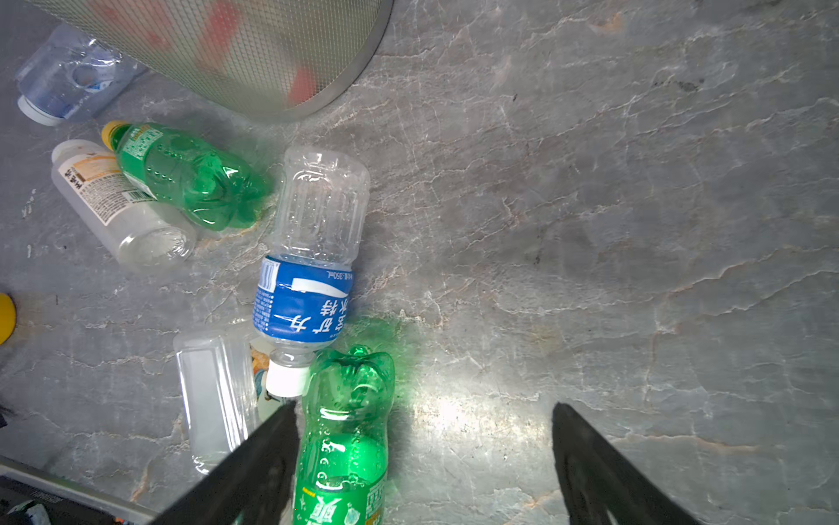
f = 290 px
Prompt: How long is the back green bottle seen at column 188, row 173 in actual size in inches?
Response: Estimated 6.3 inches.

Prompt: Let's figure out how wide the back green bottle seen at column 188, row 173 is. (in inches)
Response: About 2.1 inches.

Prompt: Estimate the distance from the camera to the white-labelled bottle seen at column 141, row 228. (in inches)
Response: About 9.6 inches from the camera.

